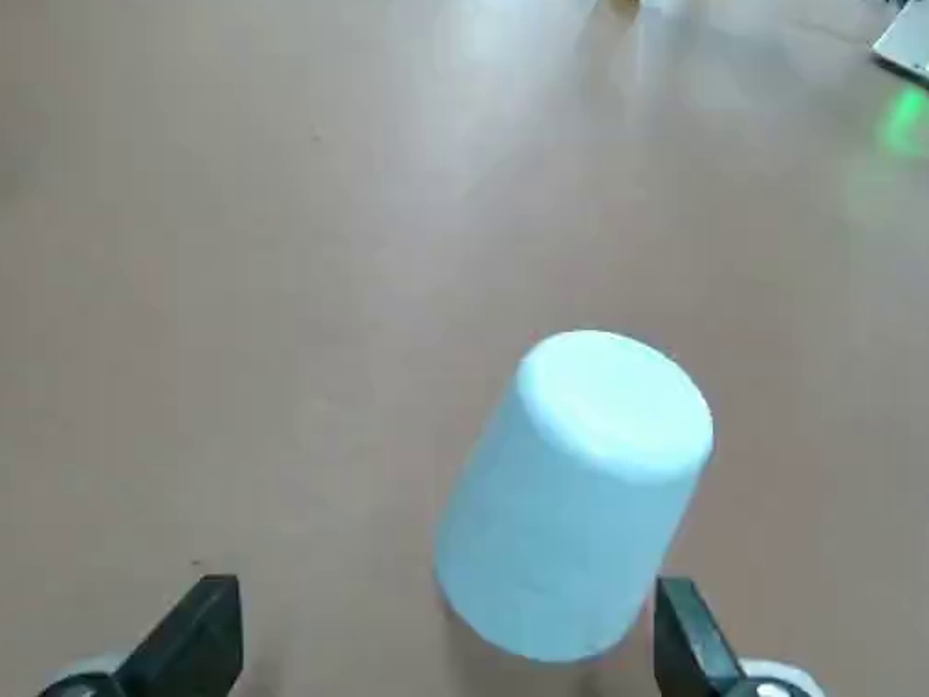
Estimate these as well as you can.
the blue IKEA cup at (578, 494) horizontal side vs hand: right
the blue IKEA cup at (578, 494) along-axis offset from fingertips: 3.5 cm
